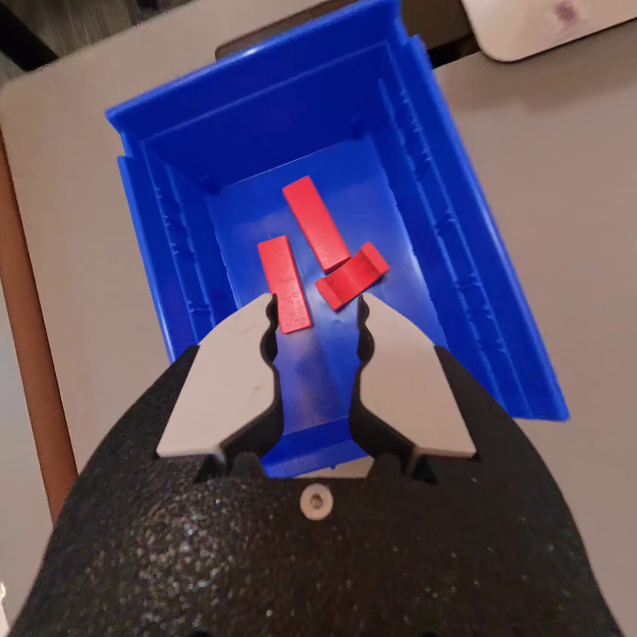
measured distance point (617, 204) to point (559, 369) (m) = 0.159
point (524, 207) observed depth (m) = 0.251
real distance point (248, 488) to point (75, 118) (m) = 0.455
estimated depth of point (507, 453) (m) = 0.060
